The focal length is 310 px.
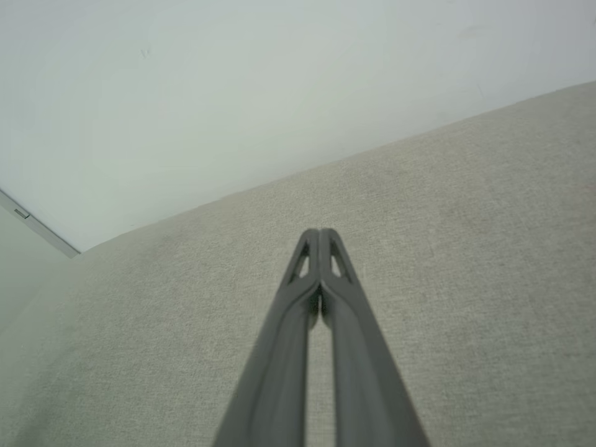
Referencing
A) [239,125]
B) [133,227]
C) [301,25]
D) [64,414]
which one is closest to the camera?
[64,414]

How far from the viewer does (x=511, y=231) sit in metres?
0.233

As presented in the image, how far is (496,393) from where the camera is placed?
168 mm

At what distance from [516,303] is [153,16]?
2.222 ft

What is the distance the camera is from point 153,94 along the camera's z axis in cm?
62.9

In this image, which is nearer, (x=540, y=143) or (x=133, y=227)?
(x=540, y=143)

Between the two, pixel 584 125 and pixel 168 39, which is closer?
pixel 584 125

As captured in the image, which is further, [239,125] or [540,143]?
[239,125]

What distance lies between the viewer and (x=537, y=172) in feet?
0.875

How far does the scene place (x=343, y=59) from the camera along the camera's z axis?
531 mm

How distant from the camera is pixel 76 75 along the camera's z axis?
2.060 feet

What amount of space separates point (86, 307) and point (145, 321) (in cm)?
16.5

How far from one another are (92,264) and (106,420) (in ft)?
1.330

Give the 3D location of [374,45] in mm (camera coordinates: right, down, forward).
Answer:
(131, -310, 510)

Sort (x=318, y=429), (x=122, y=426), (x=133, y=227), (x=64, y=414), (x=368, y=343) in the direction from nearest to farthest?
(x=368, y=343) → (x=318, y=429) → (x=122, y=426) → (x=64, y=414) → (x=133, y=227)

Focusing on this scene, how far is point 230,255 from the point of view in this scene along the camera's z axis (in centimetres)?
38.0

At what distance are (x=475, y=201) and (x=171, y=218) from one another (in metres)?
0.538

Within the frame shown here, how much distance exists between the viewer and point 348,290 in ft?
0.256

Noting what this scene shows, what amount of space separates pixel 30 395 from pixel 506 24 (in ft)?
2.797

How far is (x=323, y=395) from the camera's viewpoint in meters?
0.210

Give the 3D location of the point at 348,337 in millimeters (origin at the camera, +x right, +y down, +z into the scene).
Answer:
(11, 25, 67)

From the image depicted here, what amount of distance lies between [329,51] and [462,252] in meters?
0.444

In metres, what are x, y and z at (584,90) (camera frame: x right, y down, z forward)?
(0.367, -0.170, 0.352)
